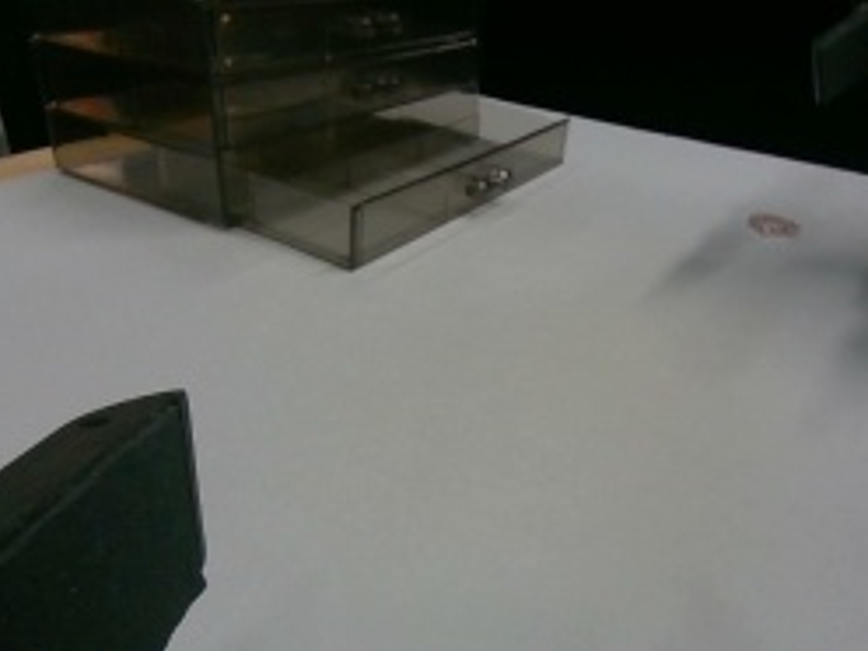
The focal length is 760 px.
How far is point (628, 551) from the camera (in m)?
0.213
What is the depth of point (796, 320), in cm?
34.4
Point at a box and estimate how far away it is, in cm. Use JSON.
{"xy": [285, 106], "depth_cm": 38.2}
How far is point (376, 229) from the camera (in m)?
0.355
